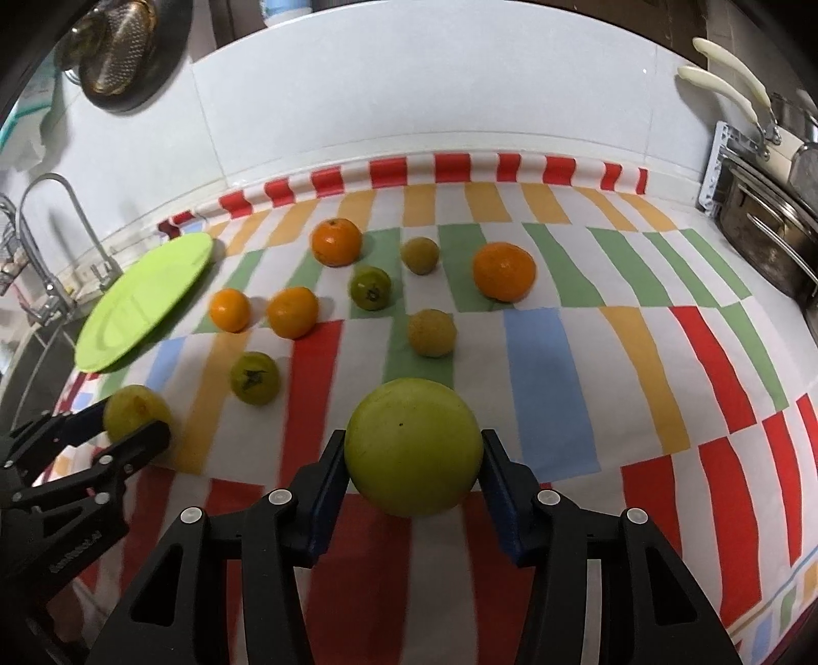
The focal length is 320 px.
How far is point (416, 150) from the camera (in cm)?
32.0
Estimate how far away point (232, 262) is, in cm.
27.6
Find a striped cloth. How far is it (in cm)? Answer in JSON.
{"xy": [640, 379], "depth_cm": 15.0}
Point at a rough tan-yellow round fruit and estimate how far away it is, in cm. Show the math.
Pixel: (433, 333)
Edges: (407, 333), (456, 333)
Span in pixels = 456 − 407 = 49 px
True span ≈ 2.6 cm
Distance from the camera = focal length × true span ÷ span in pixels = 320 × 2.6 ÷ 49 = 17.0 cm
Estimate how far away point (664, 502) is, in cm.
10.4
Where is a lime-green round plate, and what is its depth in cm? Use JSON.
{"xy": [180, 264], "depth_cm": 28.9}
